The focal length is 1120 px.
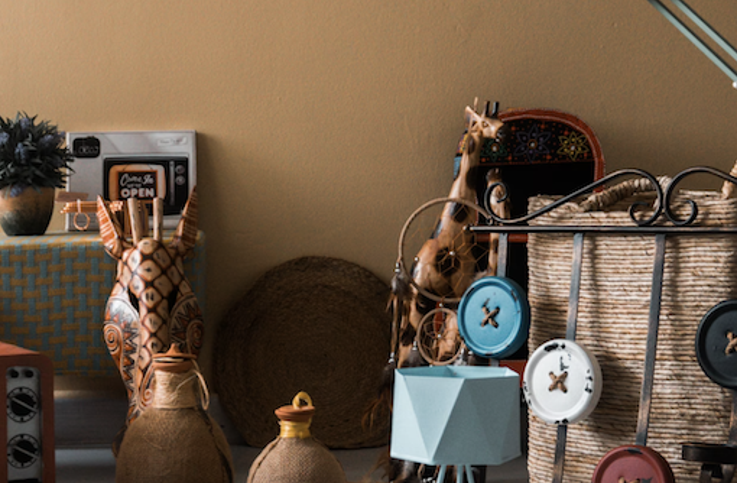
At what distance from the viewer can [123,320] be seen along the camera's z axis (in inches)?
78.3

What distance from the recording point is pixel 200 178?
8.22 ft

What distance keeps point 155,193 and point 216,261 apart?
0.69 feet

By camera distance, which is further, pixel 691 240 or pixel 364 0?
pixel 364 0

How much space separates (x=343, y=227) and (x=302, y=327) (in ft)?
0.82

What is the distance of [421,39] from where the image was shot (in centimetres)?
255

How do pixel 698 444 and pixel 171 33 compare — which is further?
pixel 171 33

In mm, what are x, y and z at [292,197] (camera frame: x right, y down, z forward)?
(-173, -100, 2536)

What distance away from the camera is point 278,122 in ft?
8.26

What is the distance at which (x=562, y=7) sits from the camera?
2.61 metres

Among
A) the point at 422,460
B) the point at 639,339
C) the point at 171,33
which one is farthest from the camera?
the point at 171,33

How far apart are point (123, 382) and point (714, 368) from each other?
1106 mm

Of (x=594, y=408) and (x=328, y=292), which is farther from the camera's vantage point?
(x=328, y=292)

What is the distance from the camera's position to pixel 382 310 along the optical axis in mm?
2497

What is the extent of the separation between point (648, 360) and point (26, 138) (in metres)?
1.27

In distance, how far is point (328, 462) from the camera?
159cm

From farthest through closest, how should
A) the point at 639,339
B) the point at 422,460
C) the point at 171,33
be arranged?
the point at 171,33 > the point at 639,339 > the point at 422,460

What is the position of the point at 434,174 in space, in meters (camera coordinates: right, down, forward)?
(0.15, -0.15, 2.57)

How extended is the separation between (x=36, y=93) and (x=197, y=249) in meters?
0.53

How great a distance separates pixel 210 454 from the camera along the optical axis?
64.2 inches

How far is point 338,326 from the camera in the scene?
8.15ft

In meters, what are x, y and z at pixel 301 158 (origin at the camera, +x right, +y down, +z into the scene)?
(-0.15, -0.19, 2.53)

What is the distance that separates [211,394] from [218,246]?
0.33 metres
